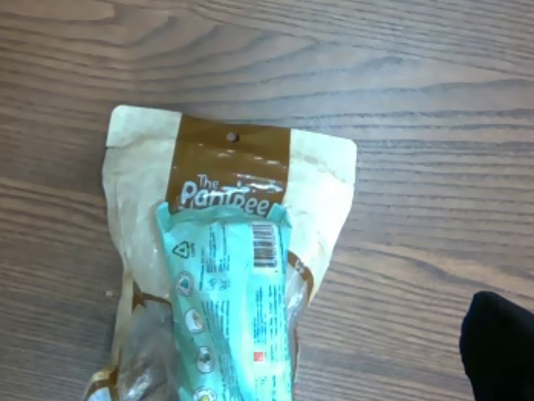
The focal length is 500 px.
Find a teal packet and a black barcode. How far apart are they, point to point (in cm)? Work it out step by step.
Teal packet: at (225, 245), depth ≈ 26.6 cm
Black barcode: at (263, 228), depth ≈ 27.5 cm
Gap across the image ≈ 2.2 cm
Depth gap = 27.5 - 26.6 = 0.9 cm
Total distance = √(gap across the image² + depth gap²) = √(2.2² + 0.9²) = 2.4 cm
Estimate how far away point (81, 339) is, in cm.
31.6
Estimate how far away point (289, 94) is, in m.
0.316
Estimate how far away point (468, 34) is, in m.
0.314
